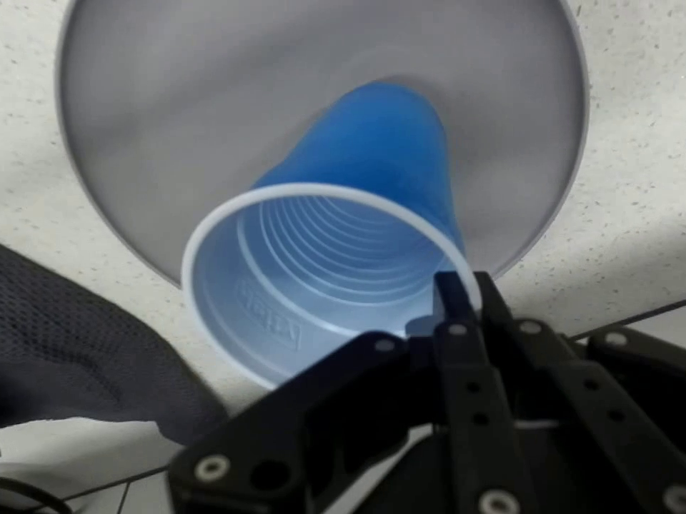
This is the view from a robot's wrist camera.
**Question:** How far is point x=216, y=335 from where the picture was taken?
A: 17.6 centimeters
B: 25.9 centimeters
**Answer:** A: 17.6 centimeters

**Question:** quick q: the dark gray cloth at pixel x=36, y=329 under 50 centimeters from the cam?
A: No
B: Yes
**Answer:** B: Yes

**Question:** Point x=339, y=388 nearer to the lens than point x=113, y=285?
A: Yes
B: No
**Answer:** A: Yes

